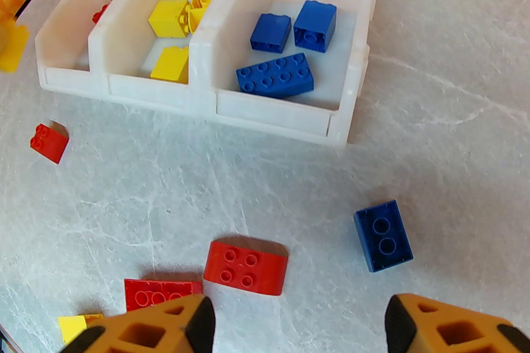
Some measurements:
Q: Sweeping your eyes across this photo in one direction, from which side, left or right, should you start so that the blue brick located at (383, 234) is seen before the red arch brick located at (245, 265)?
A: right
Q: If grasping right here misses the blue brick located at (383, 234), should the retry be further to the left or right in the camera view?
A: right
